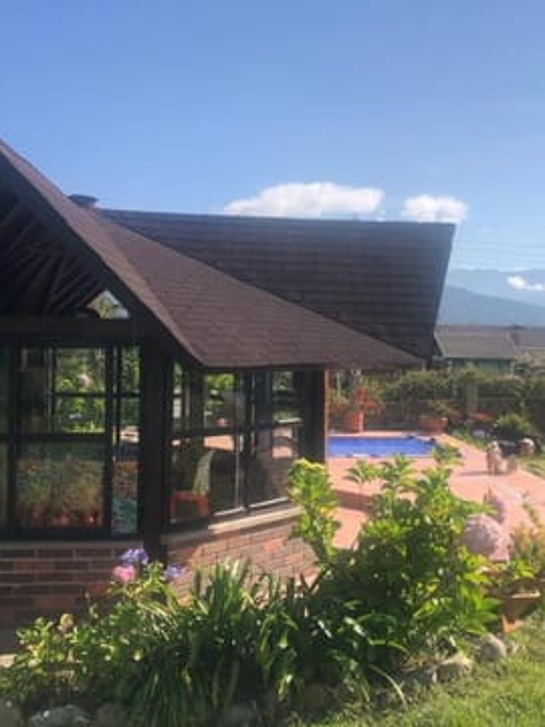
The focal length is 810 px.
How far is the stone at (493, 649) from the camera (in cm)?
584.4
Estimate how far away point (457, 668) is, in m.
5.504
